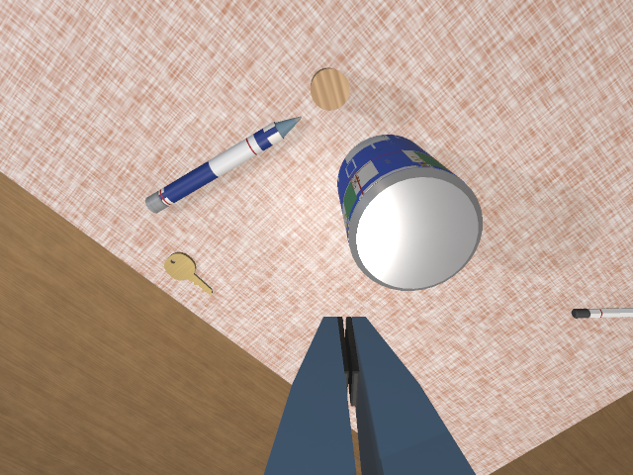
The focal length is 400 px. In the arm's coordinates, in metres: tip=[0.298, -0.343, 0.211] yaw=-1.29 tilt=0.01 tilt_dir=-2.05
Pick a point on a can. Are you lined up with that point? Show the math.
Can: pixel (406, 214)
Spot straight below the gripper: (324, 174)
Offset right in the image ≈ 0.040 m
Offset up in the image ≈ 0.008 m (measured in the arm's xy plane; from this camera angle, the point appears below the landing spot)
Image right, in the arm's axes = (cos(yaw), sin(yaw)) = (cos(-1.29), sin(-1.29)) = (0.277, -0.961)
Image up, in the arm's axes = (-sin(yaw), cos(yaw)) = (0.961, 0.277)
Move = offset right × image right + offset up × image up = 0.040 × (0.277, -0.961) + 0.008 × (0.961, 0.277) = (0.019, -0.036) m
New position = tip + move = (0.298, -0.343) + (0.019, -0.036) = (0.317, -0.379) m
Distance to move = √(0.019² + (-0.036)²) = 0.041 m
Lined up (within 0.02 m)? 0.041 ≥ 0.02, so no
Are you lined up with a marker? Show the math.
Marker: pixel (220, 164)
Spot straight below the gripper: (324, 174)
Offset right in the image ≈ -0.079 m
Offset up in the image ≈ 0.011 m
Image right, in the arm's axes = (cos(yaw), sin(yaw)) = (cos(-1.29), sin(-1.29)) = (0.277, -0.961)
Image up, in the arm's axes = (-sin(yaw), cos(yaw)) = (0.961, 0.277)
Move = offset right × image right + offset up × image up = -0.079 × (0.277, -0.961) + 0.011 × (0.961, 0.277) = (-0.011, 0.079) m
New position = tip + move = (0.298, -0.343) + (-0.011, 0.079) = (0.287, -0.264) m
Distance to move = √((-0.011)² + 0.079²) = 0.080 m
Lined up (within 0.02 m)? 0.080 ≥ 0.02, so no
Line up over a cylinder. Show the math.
Cylinder: pixel (329, 89)
Spot straight below the gripper: (324, 174)
Offset right in the image ≈ 0.000 m
Offset up in the image ≈ 0.066 m
Image right, in the arm's axes = (cos(yaw), sin(yaw)) = (cos(-1.29), sin(-1.29)) = (0.277, -0.961)
Image up, in the arm's axes = (-sin(yaw), cos(yaw)) = (0.961, 0.277)
Move = offset right × image right + offset up × image up = 0.000 × (0.277, -0.961) + 0.066 × (0.961, 0.277) = (0.063, 0.018) m
New position = tip + move = (0.298, -0.343) + (0.063, 0.018) = (0.361, -0.325) m
Distance to move = √(0.063² + 0.018²) = 0.066 m
Lined up already (within 0.02 m)? 0.066 ≥ 0.02, so no
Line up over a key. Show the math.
Key: pixel (185, 270)
Spot straight below the gripper: (324, 174)
Offset right in the image ≈ -0.120 m
Offset up in the image ≈ -0.084 m
Image right, in the arm's axes = (cos(yaw), sin(yaw)) = (cos(-1.29), sin(-1.29)) = (0.277, -0.961)
Image up, in the arm's axes = (-sin(yaw), cos(yaw)) = (0.961, 0.277)
Move = offset right × image right + offset up × image up = -0.120 × (0.277, -0.961) + (-0.084) × (0.961, 0.277) = (-0.114, 0.092) m
New position = tip + move = (0.298, -0.343) + (-0.114, 0.092) = (0.184, -0.251) m
Distance to move = √((-0.114)² + 0.092²) = 0.146 m
Lined up already (within 0.02 m)? 0.146 ≥ 0.02, so no
